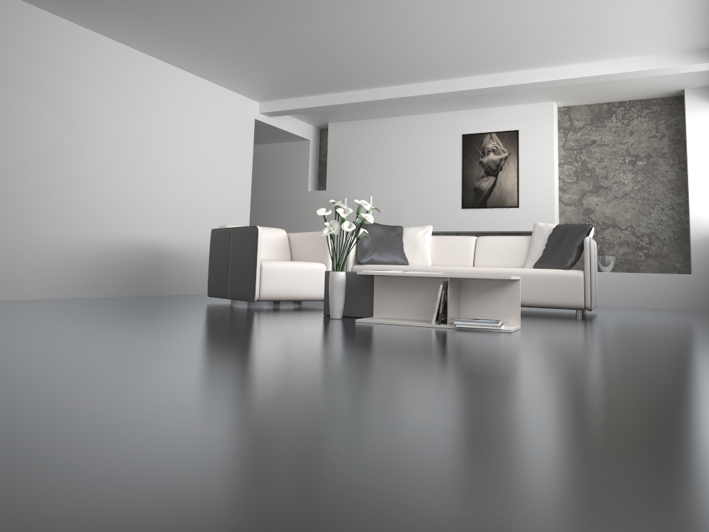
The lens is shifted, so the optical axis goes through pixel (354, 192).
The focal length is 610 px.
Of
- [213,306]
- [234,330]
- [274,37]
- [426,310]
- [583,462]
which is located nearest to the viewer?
[583,462]

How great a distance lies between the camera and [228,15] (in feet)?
17.5

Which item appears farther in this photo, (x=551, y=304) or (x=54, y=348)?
(x=551, y=304)

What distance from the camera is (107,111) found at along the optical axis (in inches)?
233

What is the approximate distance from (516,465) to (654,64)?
19.2ft

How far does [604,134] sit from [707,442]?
6.93 m

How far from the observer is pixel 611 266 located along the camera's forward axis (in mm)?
7189

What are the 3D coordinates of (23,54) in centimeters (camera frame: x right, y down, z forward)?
(-280, -117, 515)

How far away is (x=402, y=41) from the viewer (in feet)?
19.0

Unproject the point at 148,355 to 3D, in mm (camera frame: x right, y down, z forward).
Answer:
(-742, 584, 2195)

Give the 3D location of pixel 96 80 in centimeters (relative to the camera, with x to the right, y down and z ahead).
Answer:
(-246, -107, 580)

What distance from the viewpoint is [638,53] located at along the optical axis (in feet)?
19.5

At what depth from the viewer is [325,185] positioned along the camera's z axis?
9372 millimetres

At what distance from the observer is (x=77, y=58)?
562 centimetres

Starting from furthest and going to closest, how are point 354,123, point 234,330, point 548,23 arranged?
point 354,123
point 548,23
point 234,330

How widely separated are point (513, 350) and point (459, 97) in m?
5.33

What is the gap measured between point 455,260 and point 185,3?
345 centimetres

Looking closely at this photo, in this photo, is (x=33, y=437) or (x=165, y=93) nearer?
(x=33, y=437)

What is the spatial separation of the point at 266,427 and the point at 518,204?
6.85 metres

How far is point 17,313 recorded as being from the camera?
375cm

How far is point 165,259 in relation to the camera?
652 cm

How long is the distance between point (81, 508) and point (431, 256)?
5.50 metres

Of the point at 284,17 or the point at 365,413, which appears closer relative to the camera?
the point at 365,413
